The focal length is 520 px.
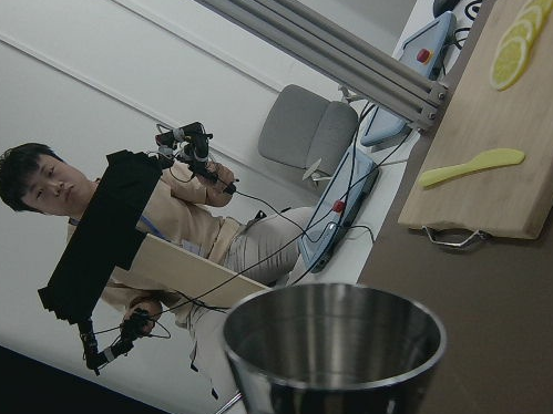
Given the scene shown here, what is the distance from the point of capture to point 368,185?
3.732ft

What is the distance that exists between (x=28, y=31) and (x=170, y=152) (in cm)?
156.2

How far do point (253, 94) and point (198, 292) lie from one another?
1615mm

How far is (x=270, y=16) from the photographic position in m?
0.67

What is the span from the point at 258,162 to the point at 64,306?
1.59 m

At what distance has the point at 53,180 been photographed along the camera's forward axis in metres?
1.59

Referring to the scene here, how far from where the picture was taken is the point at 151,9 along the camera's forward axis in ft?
8.40

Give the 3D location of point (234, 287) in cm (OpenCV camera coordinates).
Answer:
(-10.5, 20.1, 128.3)

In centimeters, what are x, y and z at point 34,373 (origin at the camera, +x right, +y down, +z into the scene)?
(-107.3, 74.2, 228.8)

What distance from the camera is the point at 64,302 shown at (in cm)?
120.6

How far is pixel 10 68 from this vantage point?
2.39 m

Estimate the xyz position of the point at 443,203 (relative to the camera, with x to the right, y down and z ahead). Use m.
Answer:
(0.183, -0.004, 0.561)

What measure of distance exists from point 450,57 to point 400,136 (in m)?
0.19

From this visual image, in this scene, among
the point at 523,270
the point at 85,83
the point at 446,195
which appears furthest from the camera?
the point at 85,83

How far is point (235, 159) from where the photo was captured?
2.64 m

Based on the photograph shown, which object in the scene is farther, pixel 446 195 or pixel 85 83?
pixel 85 83

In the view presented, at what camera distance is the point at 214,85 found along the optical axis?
2630 millimetres

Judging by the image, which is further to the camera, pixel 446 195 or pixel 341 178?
pixel 341 178

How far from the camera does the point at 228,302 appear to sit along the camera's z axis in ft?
4.21

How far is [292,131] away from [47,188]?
128.0cm

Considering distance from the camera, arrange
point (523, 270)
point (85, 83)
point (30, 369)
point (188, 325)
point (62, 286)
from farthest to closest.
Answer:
point (85, 83) → point (30, 369) → point (188, 325) → point (62, 286) → point (523, 270)

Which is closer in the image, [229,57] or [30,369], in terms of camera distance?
[30,369]

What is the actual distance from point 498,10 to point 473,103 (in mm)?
154
